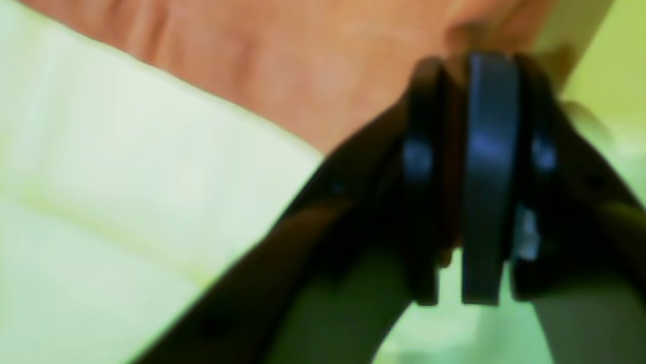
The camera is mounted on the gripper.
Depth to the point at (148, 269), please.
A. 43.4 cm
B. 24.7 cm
B
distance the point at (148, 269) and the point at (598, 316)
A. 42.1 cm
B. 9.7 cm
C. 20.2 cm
C
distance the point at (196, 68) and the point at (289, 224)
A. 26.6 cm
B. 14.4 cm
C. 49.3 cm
B
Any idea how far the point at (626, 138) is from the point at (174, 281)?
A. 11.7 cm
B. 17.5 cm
B
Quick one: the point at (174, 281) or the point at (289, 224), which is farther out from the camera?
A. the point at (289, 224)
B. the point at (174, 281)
B
